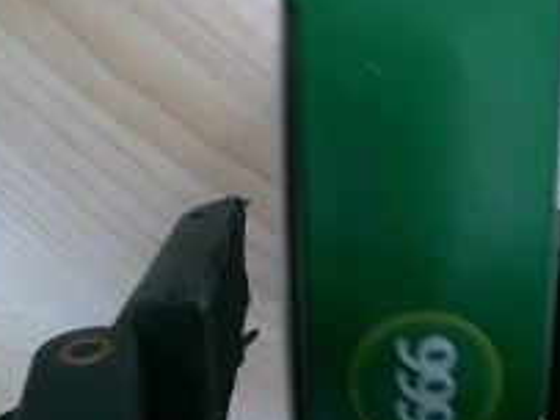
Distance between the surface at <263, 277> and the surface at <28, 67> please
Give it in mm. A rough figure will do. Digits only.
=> 103
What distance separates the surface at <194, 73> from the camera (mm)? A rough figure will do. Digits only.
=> 197
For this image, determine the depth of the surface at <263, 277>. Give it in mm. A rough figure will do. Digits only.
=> 210
